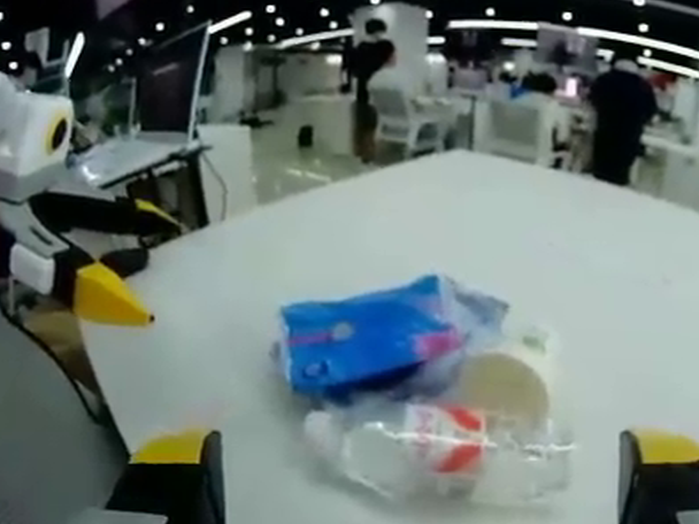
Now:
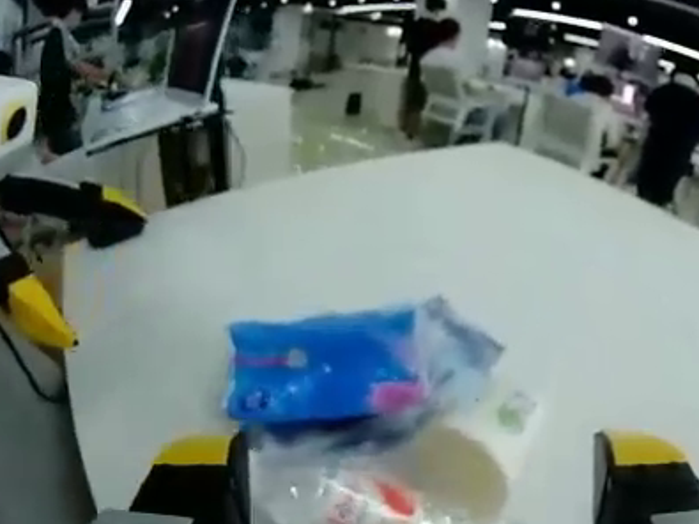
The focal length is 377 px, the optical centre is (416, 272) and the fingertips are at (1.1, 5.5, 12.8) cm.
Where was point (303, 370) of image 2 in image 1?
[348, 341]
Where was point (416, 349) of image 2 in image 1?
[443, 306]
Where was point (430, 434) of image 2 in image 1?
[470, 365]
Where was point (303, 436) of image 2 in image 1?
[358, 397]
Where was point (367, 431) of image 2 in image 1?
[410, 387]
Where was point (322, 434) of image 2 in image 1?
[374, 393]
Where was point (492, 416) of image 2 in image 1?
[519, 343]
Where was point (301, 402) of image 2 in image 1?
[357, 363]
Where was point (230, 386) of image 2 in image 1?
[287, 363]
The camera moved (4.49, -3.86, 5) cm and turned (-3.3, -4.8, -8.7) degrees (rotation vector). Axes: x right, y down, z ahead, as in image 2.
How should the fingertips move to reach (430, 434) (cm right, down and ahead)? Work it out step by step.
In image 1: (470, 365)
Lens distortion: too large to triangulate
Depth: about 21.7 cm
Right of the camera: about 0.9 cm
Down from the camera: about 10.0 cm
Offset = (right, down, depth) - fingertips = (0.9, 10.0, 21.7) - (1.1, 5.5, 12.8) = (-0.2, 4.5, 8.9) cm
Between the fingers? no
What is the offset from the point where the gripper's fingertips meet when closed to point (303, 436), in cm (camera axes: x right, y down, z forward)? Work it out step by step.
In image 1: (358, 397)
Lens distortion: too large to triangulate
Depth: about 22.9 cm
Right of the camera: about -7.7 cm
Down from the camera: about 11.1 cm
Offset = (right, down, depth) - fingertips = (-7.7, 11.1, 22.9) - (1.1, 5.5, 12.8) = (-8.8, 5.6, 10.1) cm
Between the fingers? no
